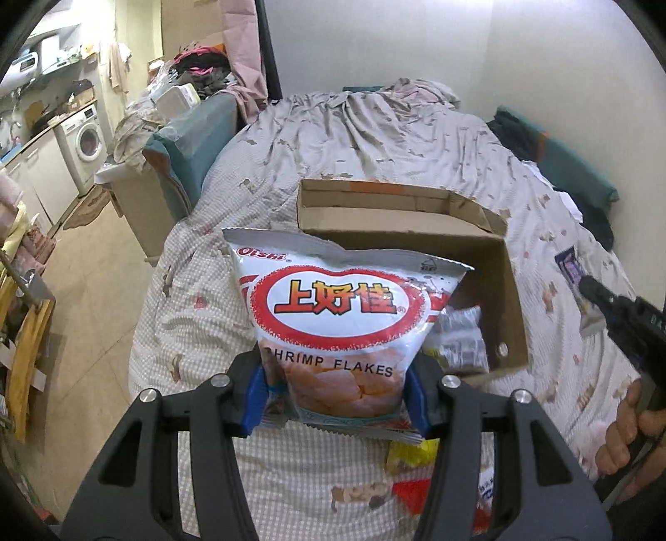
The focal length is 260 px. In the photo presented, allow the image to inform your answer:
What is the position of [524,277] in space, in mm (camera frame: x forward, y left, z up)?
(415, -384, -22)

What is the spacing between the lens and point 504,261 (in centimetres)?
30.9

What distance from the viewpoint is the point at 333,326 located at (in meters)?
0.088

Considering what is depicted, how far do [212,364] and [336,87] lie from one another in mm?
1604

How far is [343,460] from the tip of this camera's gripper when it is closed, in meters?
0.219

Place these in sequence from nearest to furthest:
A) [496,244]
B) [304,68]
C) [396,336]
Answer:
1. [396,336]
2. [496,244]
3. [304,68]

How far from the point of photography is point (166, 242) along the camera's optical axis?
1.429ft

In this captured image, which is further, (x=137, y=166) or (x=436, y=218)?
(x=137, y=166)

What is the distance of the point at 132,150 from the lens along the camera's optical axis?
0.531 m

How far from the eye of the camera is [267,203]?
522 mm

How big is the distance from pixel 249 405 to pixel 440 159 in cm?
87.9

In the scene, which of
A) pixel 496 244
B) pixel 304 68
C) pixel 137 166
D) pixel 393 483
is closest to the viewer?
pixel 393 483

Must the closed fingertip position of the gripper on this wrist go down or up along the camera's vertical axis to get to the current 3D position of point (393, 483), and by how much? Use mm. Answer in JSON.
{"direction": "down", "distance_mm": 221}

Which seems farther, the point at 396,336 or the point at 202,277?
the point at 202,277

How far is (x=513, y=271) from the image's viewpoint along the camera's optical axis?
293 millimetres

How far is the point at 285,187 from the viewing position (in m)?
0.546

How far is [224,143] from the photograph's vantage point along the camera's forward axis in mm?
633

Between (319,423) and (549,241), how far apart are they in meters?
0.730

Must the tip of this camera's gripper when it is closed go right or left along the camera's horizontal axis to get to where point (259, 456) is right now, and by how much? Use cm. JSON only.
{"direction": "left", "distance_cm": 8.6}

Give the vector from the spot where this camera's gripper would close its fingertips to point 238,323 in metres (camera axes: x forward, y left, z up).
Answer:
(0.209, 0.136, -0.045)

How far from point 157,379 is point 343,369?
0.348 metres

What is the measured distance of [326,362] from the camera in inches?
3.28

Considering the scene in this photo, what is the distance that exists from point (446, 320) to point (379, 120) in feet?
3.188

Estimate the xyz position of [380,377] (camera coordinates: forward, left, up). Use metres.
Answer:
(0.082, -0.016, -0.038)

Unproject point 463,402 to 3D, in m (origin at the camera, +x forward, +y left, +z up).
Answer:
(0.063, -0.039, -0.041)

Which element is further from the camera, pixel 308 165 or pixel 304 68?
pixel 304 68

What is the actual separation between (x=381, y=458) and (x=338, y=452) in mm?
53
